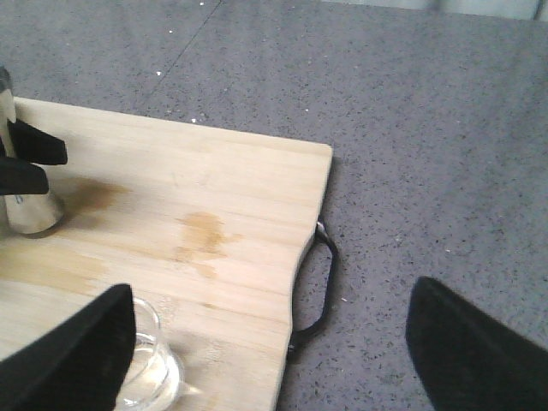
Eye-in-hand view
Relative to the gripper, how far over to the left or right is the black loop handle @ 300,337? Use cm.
Right 1.6 cm.
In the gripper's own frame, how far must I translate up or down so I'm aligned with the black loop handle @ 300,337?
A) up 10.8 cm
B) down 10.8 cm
B
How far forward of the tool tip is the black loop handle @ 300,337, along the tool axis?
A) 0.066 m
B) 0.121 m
B
